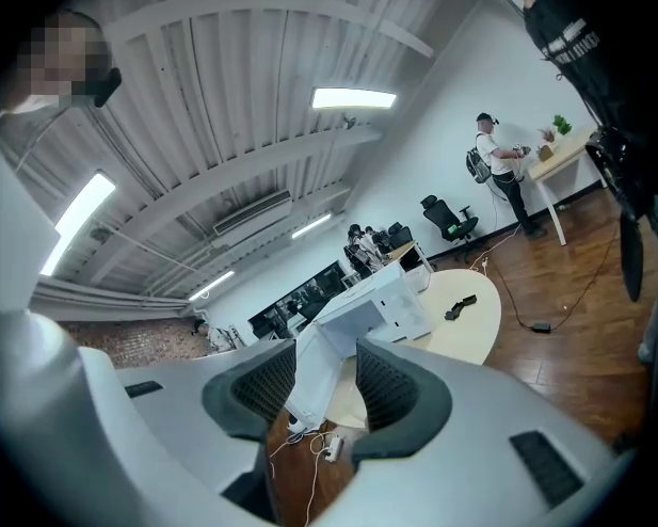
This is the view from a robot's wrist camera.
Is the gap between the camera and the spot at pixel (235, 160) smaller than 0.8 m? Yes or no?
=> no
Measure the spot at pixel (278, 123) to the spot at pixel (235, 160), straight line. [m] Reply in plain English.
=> Straight-line distance, the spot at pixel (278, 123) to the spot at pixel (235, 160): 0.72 m.
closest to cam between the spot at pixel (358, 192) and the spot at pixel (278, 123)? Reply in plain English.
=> Out of the spot at pixel (358, 192) and the spot at pixel (278, 123), closest to the camera is the spot at pixel (278, 123).
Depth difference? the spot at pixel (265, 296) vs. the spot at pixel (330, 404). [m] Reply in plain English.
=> Relative to the camera, the spot at pixel (265, 296) is deeper than the spot at pixel (330, 404) by 3.65 m.
